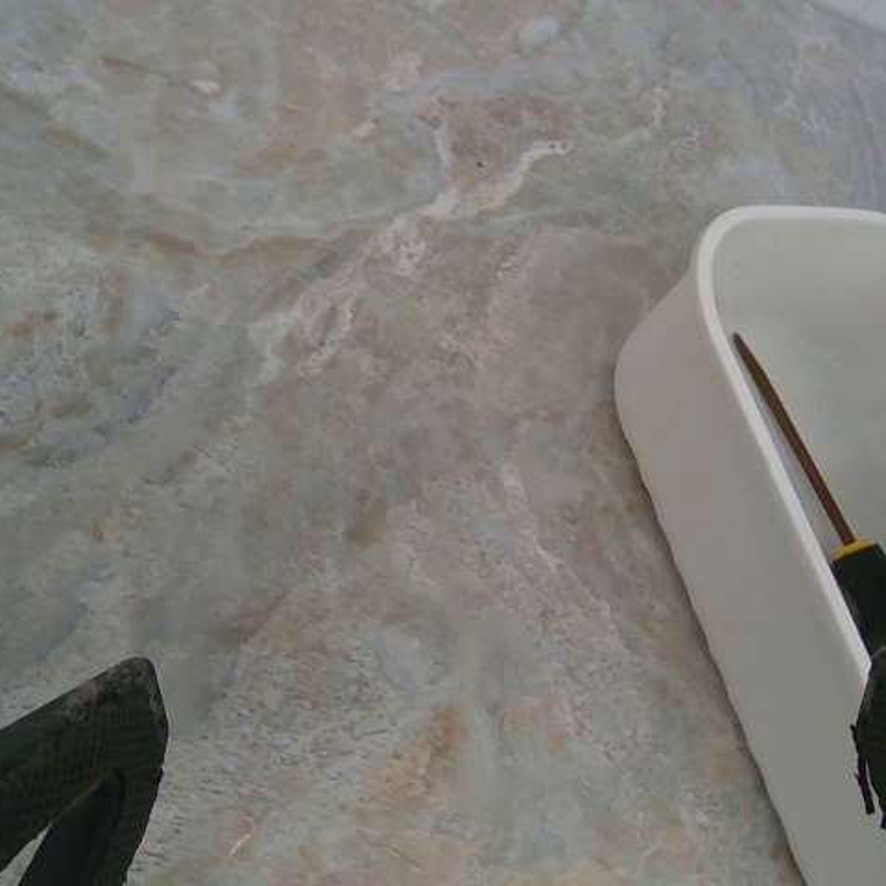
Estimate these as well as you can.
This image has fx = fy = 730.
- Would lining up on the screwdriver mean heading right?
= Yes
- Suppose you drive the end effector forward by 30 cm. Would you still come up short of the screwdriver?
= No
